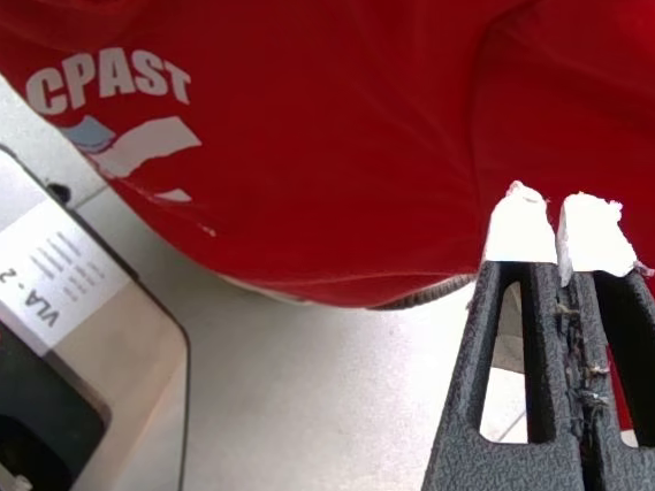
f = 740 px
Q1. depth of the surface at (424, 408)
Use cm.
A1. 106.5 centimeters

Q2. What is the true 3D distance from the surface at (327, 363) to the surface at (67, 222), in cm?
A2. 42.0 centimeters

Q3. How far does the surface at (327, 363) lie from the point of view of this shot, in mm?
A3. 1042 millimeters

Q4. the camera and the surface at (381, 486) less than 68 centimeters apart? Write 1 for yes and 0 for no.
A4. 0

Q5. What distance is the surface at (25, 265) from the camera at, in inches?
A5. 28.7 inches

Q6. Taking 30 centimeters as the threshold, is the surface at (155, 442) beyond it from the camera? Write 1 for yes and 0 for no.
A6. 1

